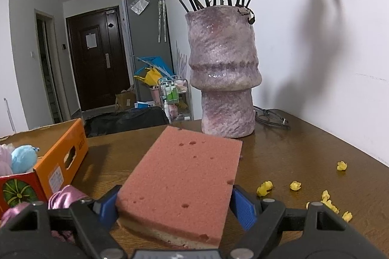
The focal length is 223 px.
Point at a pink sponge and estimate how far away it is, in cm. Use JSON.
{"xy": [186, 178], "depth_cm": 13.4}
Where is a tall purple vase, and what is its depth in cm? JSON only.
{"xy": [222, 80], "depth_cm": 35.3}
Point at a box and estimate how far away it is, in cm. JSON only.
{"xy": [28, 184], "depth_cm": 21.3}
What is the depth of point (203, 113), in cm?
42.5
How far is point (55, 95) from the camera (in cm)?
339.0
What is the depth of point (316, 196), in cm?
21.7
